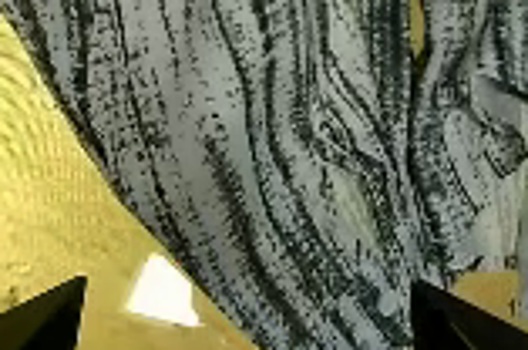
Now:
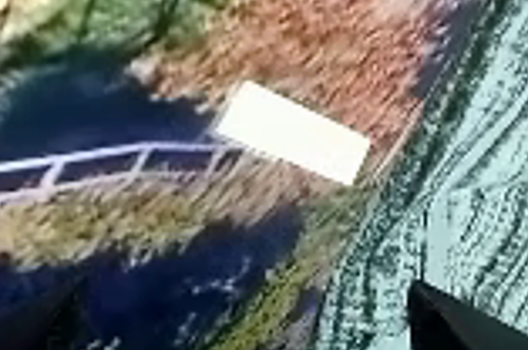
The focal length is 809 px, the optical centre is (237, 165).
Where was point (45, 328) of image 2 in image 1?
on the gripper
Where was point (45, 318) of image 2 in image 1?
on the gripper
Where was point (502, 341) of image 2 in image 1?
on the gripper
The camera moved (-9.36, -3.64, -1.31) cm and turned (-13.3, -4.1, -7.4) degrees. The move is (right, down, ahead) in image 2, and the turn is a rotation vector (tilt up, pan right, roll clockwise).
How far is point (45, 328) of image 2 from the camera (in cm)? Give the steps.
In image 1: it moves with the camera, so can't triangulate
Depth ≈ 9.6 cm
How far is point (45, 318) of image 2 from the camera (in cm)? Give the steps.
In image 1: it moves with the camera, so can't triangulate
Depth ≈ 9.9 cm
